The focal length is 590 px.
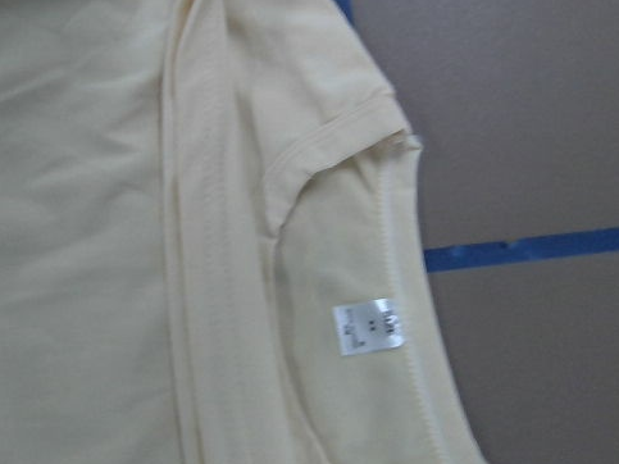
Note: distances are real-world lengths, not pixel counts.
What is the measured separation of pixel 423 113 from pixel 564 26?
7.8 cm

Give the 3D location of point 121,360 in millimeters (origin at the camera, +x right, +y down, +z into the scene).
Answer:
(-81, 55, 254)

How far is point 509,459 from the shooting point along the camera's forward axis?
0.253 meters

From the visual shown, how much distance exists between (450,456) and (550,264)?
0.302ft

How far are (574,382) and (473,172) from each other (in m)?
0.099

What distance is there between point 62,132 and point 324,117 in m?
0.121

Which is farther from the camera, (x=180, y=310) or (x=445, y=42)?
(x=445, y=42)

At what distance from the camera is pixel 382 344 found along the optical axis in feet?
0.825

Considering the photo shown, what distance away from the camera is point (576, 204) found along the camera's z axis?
26.5cm

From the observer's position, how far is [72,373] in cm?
25.3

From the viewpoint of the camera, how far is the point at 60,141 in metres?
0.267

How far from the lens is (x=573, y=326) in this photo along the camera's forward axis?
25.9 cm

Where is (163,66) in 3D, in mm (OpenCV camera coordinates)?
(-69, -78, 273)

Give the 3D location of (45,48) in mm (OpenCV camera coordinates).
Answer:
(-125, -87, 274)

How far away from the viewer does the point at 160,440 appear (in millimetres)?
251

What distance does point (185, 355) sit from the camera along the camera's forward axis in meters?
0.249

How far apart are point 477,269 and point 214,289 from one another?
4.50 inches

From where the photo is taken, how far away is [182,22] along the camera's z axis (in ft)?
0.904

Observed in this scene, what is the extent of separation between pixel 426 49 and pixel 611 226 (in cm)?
11.4
